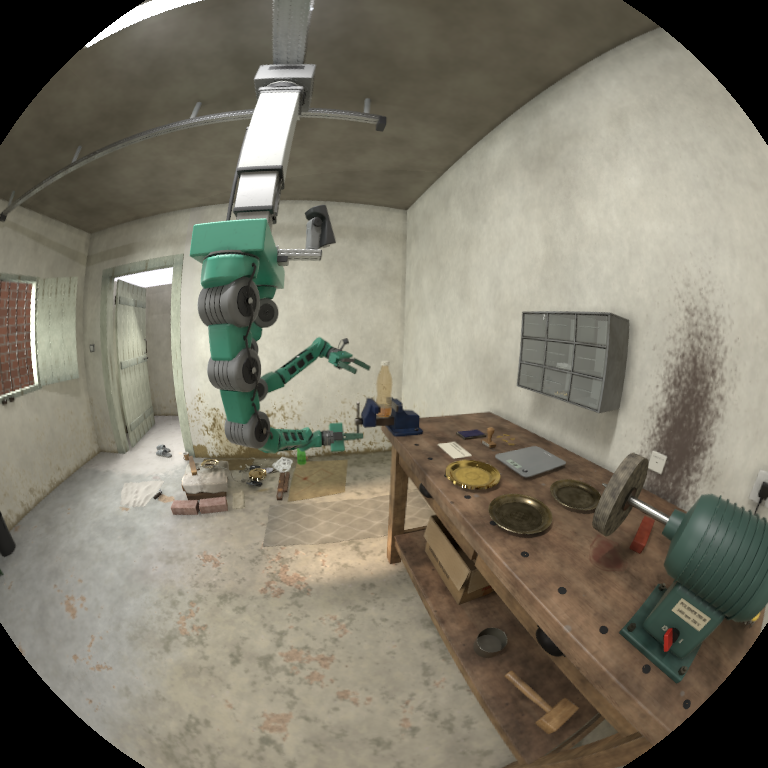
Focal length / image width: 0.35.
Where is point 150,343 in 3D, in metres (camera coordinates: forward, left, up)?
(3.159, 3.689, 0.640)

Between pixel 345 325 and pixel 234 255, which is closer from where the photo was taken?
pixel 234 255

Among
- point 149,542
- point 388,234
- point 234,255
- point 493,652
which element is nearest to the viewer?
point 234,255

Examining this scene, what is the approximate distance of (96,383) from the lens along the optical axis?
1.831 m

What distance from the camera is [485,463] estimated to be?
792 mm

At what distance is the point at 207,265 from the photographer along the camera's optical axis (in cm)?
46.7

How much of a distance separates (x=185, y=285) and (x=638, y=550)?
3264 mm

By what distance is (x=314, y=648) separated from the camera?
761mm

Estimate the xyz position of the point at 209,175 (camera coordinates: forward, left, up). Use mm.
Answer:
(1392, 1386, 1656)

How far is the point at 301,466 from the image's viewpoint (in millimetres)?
2465

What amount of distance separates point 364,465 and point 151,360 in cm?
375.1

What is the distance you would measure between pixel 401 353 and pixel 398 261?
37.17 inches

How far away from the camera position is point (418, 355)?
2382mm

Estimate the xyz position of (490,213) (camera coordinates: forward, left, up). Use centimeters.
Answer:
(125.3, -60.4, 96.7)

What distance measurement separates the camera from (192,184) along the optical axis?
4.720ft

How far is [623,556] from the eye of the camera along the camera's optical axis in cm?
33.4

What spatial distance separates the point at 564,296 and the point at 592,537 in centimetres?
87.7

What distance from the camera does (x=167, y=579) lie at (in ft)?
2.946

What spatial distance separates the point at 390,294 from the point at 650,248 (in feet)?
7.544

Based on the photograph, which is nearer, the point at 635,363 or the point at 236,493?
the point at 635,363

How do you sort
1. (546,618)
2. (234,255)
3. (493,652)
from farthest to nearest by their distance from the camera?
(493,652), (234,255), (546,618)

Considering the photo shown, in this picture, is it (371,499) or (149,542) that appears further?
(371,499)

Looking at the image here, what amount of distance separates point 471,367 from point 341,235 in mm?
1798
